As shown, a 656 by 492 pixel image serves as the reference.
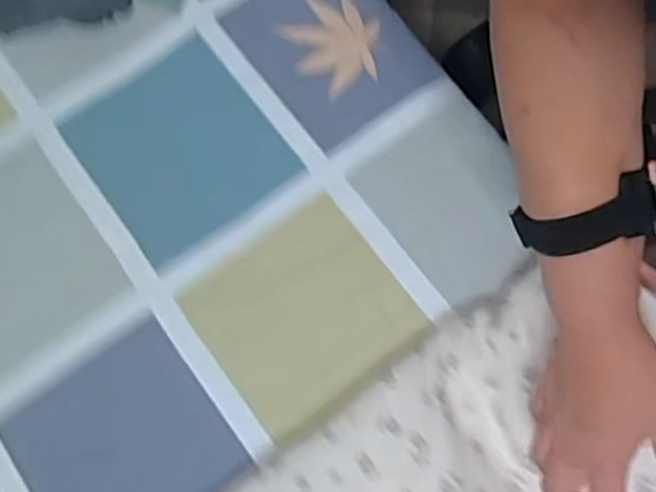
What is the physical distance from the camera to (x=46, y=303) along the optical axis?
69.9 cm

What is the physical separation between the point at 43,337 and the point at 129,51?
11.09 inches

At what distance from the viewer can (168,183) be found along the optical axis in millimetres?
706

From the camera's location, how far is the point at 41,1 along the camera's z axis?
0.723 meters

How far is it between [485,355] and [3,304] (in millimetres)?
440

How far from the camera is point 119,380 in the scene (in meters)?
0.701

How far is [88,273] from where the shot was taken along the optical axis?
2.288 ft

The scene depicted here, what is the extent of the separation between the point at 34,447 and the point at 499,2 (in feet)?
1.847

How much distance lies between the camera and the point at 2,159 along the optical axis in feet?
2.366

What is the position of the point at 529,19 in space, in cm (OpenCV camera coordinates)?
(9.4, -10.5, 31.8)

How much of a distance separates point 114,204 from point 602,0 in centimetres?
51.4

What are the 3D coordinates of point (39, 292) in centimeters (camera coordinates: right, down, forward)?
(-26.1, 3.8, 70.2)

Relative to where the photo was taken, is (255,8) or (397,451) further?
(255,8)

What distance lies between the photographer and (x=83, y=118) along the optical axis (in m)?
0.718

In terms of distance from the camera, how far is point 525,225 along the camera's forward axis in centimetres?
40.3

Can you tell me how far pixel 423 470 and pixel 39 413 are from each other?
0.349m

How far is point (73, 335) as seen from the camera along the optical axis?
0.688 meters

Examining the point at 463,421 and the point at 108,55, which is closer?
the point at 463,421

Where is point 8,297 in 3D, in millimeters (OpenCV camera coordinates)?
(-289, 43, 705)

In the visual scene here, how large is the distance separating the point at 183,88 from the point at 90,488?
367mm
